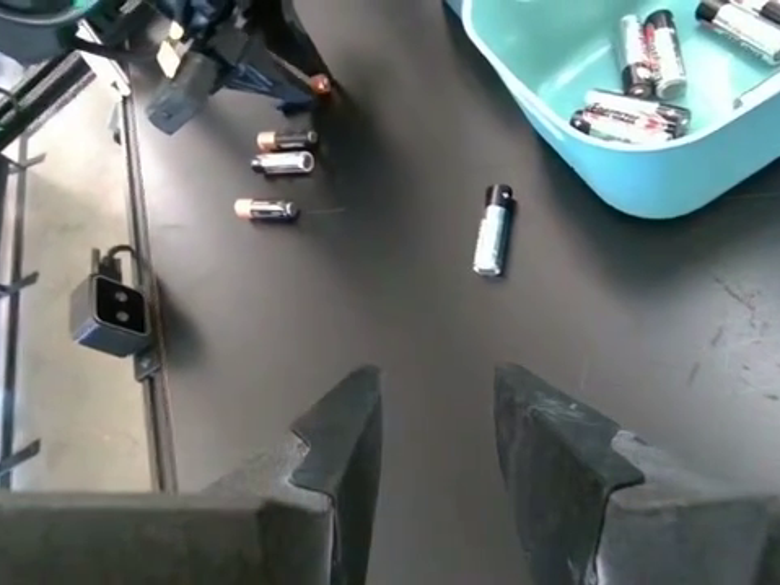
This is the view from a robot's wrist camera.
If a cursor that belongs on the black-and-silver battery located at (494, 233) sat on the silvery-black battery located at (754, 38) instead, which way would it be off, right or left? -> Right
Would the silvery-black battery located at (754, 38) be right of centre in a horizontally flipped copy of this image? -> No
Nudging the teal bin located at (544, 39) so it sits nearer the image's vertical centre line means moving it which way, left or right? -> Left
